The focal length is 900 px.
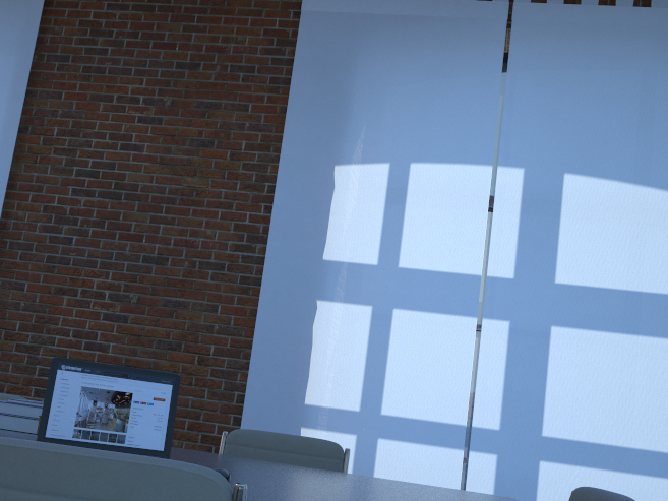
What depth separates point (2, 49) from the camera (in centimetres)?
612

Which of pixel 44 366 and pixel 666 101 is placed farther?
pixel 44 366

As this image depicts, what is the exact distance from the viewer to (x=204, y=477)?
1.50 m

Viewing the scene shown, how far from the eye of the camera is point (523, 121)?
543 cm

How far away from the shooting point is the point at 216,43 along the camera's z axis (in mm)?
5953

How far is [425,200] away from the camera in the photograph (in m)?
5.43

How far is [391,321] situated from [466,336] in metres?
0.44

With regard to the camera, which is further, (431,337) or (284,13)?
(284,13)

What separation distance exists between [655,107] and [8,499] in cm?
471

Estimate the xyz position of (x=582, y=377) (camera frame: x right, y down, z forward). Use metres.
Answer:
(1.39, 0.71, 5.09)

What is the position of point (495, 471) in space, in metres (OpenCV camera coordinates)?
(0.90, 1.23, 5.06)

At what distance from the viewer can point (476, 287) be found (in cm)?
528

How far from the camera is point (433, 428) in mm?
5164

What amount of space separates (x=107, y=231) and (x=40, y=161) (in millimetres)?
711

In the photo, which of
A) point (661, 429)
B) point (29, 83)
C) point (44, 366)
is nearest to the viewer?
point (661, 429)

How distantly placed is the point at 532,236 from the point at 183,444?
7.97 feet

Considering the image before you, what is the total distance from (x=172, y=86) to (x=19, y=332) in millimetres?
1884

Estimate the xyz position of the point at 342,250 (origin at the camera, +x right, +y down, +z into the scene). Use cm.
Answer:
(5, 0, 546)

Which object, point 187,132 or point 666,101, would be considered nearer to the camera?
point 666,101

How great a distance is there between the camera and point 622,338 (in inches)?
201

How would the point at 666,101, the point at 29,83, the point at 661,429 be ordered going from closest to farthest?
the point at 661,429 < the point at 666,101 < the point at 29,83

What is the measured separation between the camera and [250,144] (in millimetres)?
5771

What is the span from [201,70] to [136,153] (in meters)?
0.70
